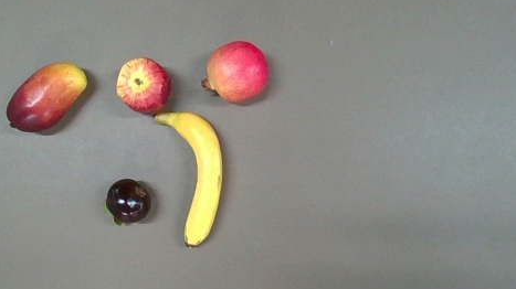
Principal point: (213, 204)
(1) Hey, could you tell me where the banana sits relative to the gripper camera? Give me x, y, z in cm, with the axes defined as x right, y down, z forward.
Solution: (-2.6, -10.1, 57.1)
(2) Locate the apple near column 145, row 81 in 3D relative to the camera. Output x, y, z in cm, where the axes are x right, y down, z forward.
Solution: (-8.6, -15.6, 54.0)
